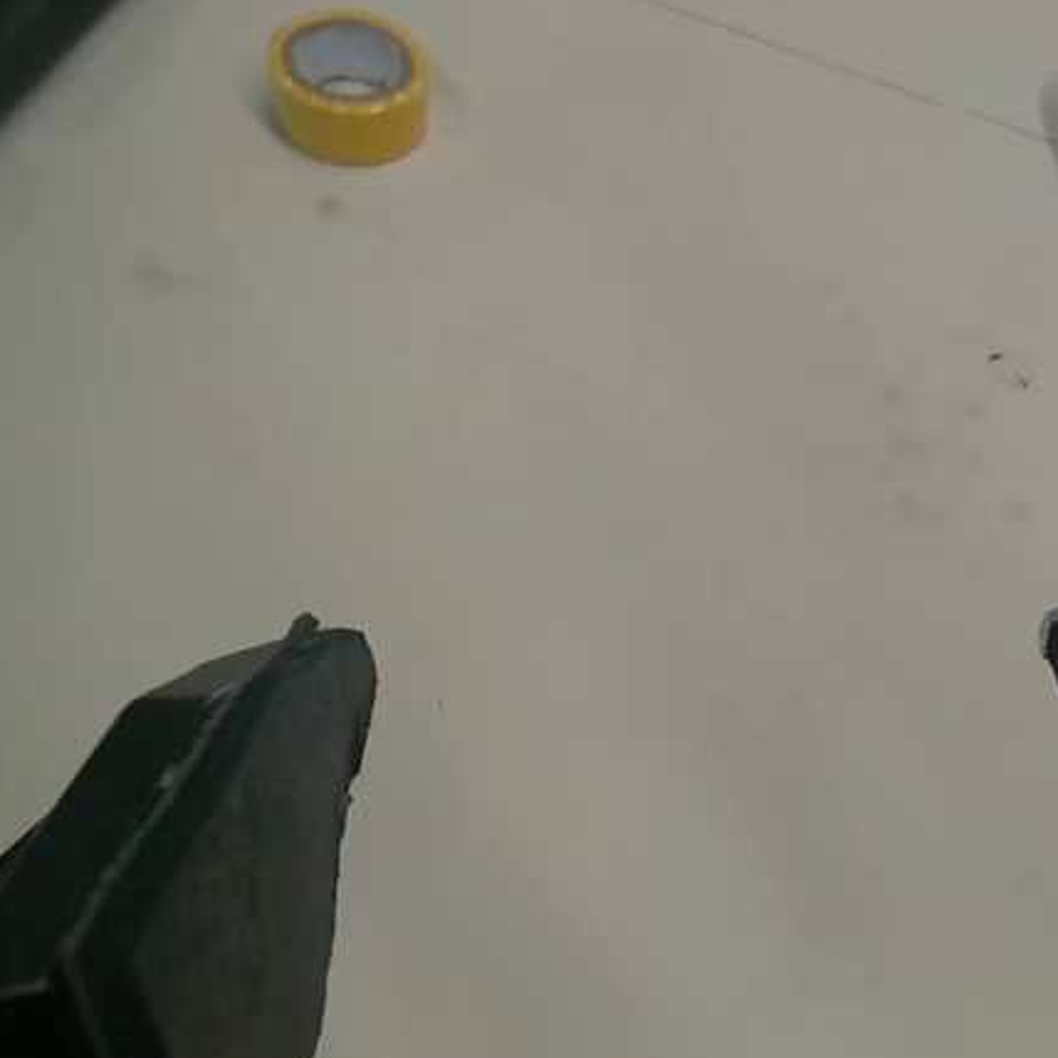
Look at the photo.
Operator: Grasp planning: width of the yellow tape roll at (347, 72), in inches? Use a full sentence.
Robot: To fit around the yellow tape roll at (347, 72), the fingers should spread 1.7 inches.
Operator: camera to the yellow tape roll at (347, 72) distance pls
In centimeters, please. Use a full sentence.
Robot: In this image, the depth of the yellow tape roll at (347, 72) is roughly 29.0 centimeters.
